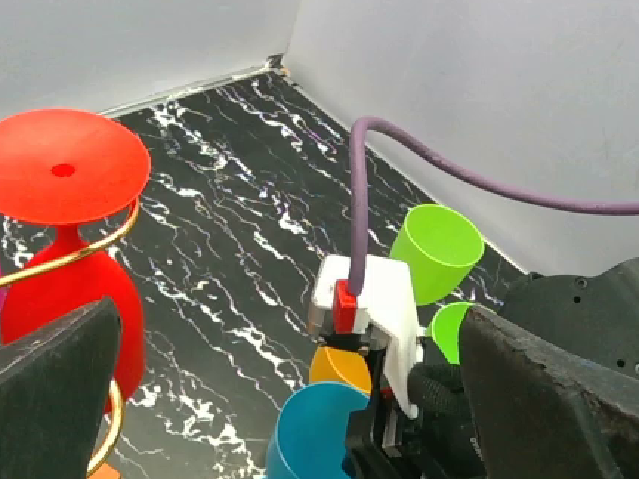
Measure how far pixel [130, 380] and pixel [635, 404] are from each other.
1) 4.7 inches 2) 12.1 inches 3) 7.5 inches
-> 2) 12.1 inches
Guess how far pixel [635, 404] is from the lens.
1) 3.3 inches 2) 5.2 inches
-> 1) 3.3 inches
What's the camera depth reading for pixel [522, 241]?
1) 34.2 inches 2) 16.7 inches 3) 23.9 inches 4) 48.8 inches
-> 1) 34.2 inches
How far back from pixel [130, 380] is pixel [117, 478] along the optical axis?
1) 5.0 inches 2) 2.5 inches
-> 1) 5.0 inches
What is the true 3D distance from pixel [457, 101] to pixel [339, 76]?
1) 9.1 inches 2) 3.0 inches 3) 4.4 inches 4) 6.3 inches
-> 1) 9.1 inches
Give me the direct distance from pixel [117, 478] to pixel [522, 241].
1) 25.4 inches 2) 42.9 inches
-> 1) 25.4 inches
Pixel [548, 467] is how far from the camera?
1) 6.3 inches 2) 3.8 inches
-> 2) 3.8 inches
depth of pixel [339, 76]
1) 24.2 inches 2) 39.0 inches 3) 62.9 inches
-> 2) 39.0 inches
